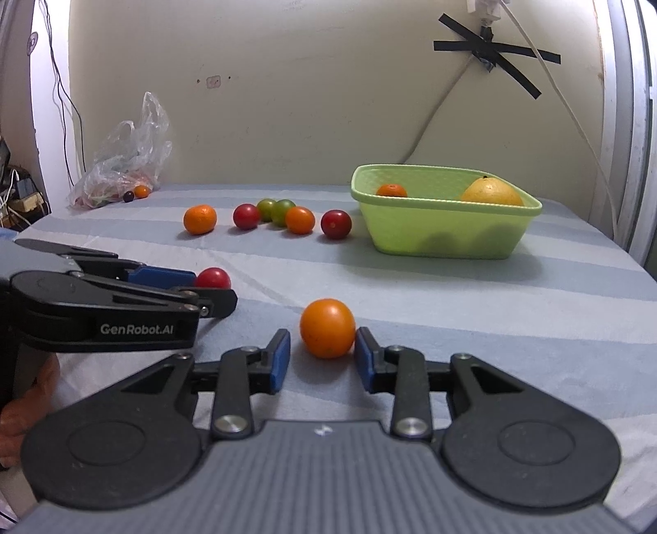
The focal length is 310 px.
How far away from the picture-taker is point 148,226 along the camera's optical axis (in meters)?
0.375

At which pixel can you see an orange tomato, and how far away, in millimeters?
(327, 328), 138 millimeters

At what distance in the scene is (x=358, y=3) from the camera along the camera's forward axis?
376 millimetres

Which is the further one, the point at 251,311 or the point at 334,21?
the point at 334,21

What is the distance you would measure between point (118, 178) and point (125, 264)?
486mm

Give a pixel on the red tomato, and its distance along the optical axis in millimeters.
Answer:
(212, 278), 206 millimeters

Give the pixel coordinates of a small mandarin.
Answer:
(391, 190)

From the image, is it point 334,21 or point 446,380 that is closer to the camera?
point 446,380

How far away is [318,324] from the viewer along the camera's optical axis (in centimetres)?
14.0

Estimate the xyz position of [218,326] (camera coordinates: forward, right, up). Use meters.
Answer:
(0.191, -0.068, -0.040)

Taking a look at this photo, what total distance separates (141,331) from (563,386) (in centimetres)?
21.1

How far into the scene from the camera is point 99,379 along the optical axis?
14.6 centimetres

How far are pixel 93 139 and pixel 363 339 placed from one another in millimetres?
957

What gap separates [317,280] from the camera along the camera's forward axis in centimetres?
23.3

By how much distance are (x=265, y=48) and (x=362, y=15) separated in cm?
18.7

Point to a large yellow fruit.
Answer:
[491, 192]

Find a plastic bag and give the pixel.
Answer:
(122, 173)

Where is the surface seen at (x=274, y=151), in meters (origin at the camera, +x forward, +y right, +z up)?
(0.556, -0.092, 0.218)

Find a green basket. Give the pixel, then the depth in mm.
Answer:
[447, 229], 230 mm

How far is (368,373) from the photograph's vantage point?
0.103m

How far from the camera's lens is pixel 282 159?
1.840 ft

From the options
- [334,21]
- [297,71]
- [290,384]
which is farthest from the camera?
[297,71]

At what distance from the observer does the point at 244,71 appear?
1.605 ft
